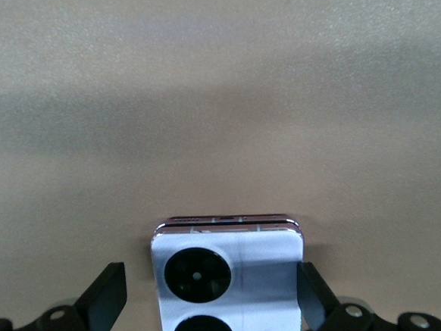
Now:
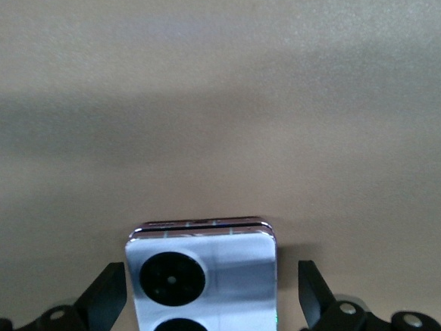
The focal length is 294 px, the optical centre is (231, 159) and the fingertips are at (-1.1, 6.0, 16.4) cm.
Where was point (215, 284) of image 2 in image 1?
[240, 281]
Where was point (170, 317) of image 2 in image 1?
[194, 314]
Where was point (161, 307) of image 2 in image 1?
[184, 304]
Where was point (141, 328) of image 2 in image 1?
[163, 324]
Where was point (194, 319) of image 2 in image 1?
[218, 316]
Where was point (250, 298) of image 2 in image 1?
[275, 296]
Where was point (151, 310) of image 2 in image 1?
[175, 307]
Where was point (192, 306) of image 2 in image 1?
[216, 303]
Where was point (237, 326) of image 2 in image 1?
[261, 325]
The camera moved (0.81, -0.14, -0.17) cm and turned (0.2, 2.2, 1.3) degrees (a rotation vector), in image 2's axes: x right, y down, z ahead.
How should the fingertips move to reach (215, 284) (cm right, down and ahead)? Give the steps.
Match in image 1: (240, 281)
Lens distortion: small
Corrected for the turn = (240, 281) rotated by (-0.2, -2.2, -1.3) degrees = (231, 282)
Disparity in x = 231 − 215 = 16 px
Pixels from centre = 231 − 231 = 0 px
Depth = (focal length × move right − pixels from centre × move ahead) ÷ disparity = (294 × 0.81 − 0 × (-0.17)) ÷ 16 = (238.14 − 0) ÷ 16 = 238.14 ÷ 16 = 14.9 cm
Right of the camera = (x − centre x) × depth ÷ focal length = (215 − 231) × 14.9 ÷ 294 = -0.8 cm
Down from the camera = (y − centre y) × depth ÷ focal length = (284 − 159) × 14.9 ÷ 294 = 6.3 cm
From the fingertips = (right, down, depth) − fingertips = (-0.8, 6.3, 14.9) − (-1.1, 6.0, 16.4) = (0.3, 0.3, -1.5) cm
Is that point where the fingertips would close? yes
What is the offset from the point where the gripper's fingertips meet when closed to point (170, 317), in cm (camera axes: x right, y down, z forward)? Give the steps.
Match in image 1: (194, 314)
Lens distortion: small
Corrected for the turn = (194, 314) rotated by (-0.2, -2.2, -1.3) degrees = (186, 317)
Disparity in x = 186 − 170 = 16 px
Pixels from centre = 186 − 231 = -45 px
Depth = (focal length × move right − pixels from centre × move ahead) ÷ disparity = (294 × 0.81 − (-45) × (-0.17)) ÷ 16 = (238.14 − 7.65) ÷ 16 = 230.49 ÷ 16 = 14.4 cm
Right of the camera = (x − centre x) × depth ÷ focal length = (170 − 231) × 14.4 ÷ 294 = -3.0 cm
Down from the camera = (y − centre y) × depth ÷ focal length = (317 − 159) × 14.4 ÷ 294 = 7.7 cm
From the fingertips = (right, down, depth) − fingertips = (-3.0, 7.7, 14.4) − (-1.1, 6.0, 16.4) = (-1.9, 1.7, -2.0) cm
Is that point where the fingertips would close? maybe
